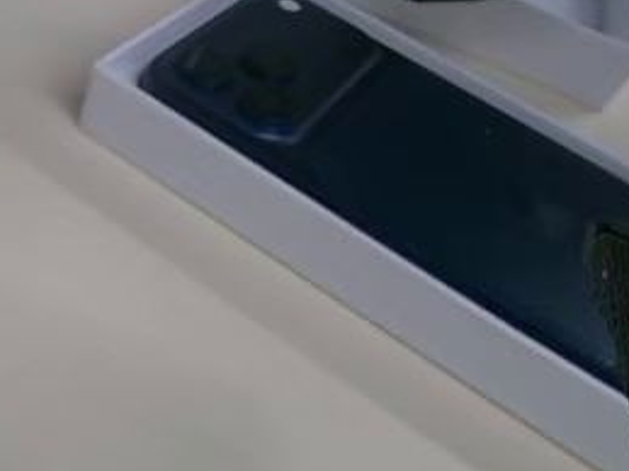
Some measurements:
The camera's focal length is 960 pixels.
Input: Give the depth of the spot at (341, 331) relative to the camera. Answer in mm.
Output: approx. 218 millimeters
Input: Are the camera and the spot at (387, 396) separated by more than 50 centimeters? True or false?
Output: false
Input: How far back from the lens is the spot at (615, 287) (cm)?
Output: approx. 10.3 centimeters
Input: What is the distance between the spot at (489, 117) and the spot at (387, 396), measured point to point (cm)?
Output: approx. 9.3 centimeters
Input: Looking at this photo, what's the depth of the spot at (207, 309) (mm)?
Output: approx. 207 millimeters
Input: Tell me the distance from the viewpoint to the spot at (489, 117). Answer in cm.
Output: approx. 26.6 centimeters
